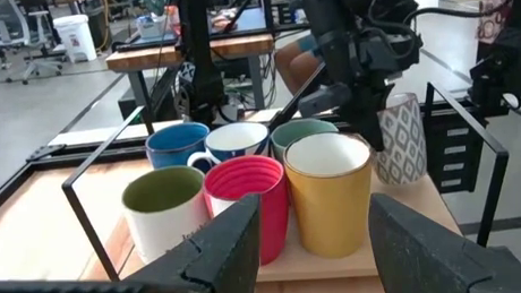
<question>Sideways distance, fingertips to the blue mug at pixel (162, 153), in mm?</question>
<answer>About 170 mm left.</answer>
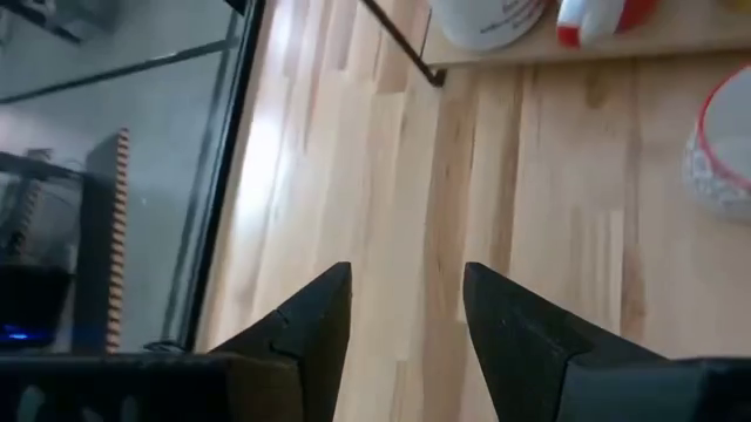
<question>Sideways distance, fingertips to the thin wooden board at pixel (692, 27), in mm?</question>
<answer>About 220 mm right.</answer>
